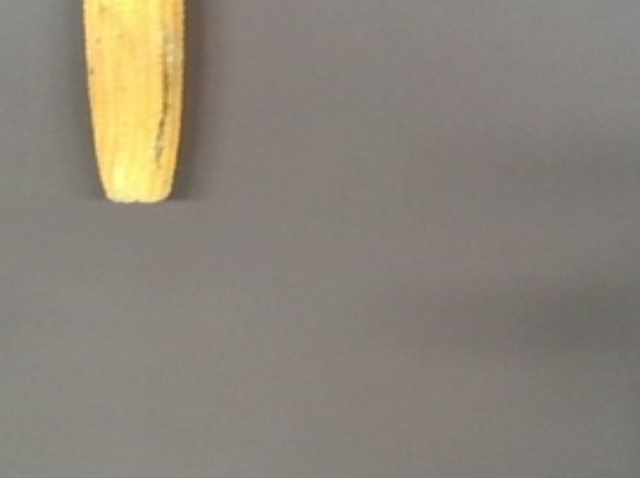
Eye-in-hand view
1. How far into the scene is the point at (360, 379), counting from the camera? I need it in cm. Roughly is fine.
55 centimeters
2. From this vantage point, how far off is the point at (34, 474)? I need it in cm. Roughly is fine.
57 centimeters
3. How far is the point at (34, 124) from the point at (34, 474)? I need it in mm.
219 millimeters
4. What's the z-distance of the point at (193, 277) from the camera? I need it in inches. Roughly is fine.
21 inches
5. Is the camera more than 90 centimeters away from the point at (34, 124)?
No
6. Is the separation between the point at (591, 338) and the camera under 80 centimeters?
Yes
